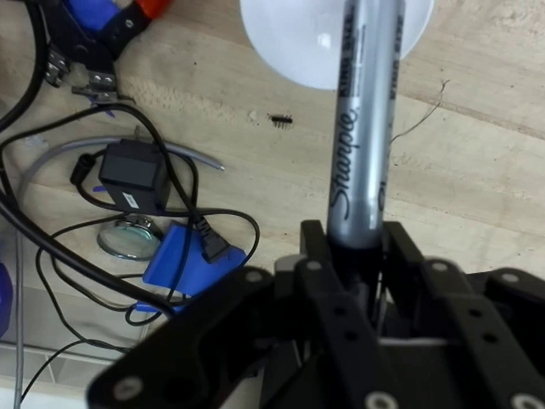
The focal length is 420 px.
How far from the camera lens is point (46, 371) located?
0.524 metres

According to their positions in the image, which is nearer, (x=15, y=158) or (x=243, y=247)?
(x=15, y=158)

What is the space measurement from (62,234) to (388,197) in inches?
12.55

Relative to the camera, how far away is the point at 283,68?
0.583 feet

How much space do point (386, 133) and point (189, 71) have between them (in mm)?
175

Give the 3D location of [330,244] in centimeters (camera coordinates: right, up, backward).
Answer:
(2.1, -1.5, -15.5)

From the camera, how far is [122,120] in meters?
0.311

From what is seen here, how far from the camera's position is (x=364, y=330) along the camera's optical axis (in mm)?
91

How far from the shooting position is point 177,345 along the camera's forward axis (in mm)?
92

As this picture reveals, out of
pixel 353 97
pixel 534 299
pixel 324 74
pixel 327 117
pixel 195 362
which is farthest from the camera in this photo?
pixel 327 117

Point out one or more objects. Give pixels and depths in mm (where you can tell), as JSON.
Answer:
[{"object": "marker", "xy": [360, 142], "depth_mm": 142}, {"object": "power brick", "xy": [134, 170], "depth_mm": 287}, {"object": "magnifying glass", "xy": [129, 240]}]

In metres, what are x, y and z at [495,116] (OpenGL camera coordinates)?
(0.153, 0.060, -0.284)

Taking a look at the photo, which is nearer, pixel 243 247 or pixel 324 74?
pixel 324 74

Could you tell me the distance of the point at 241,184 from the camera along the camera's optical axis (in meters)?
0.352

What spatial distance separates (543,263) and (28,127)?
0.472 meters

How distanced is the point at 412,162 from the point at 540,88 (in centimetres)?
9.4

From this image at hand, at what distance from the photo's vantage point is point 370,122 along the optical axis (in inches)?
5.53

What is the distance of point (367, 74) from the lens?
137mm
